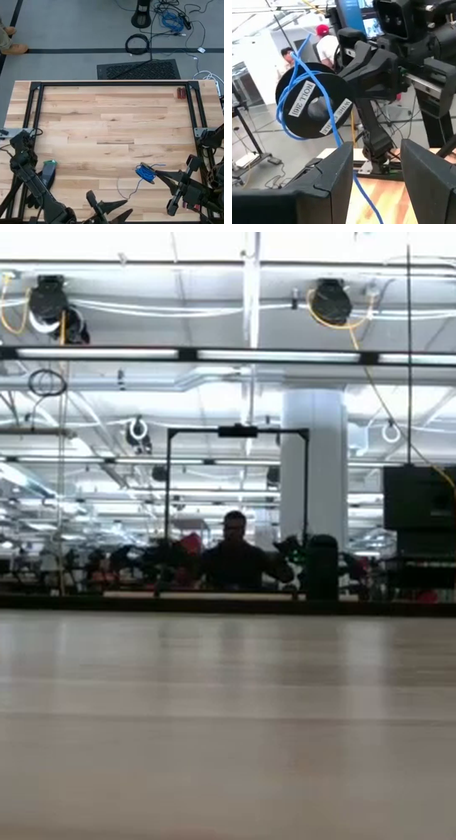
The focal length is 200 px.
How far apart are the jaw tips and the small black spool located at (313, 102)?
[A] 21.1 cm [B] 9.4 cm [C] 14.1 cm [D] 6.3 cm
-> B
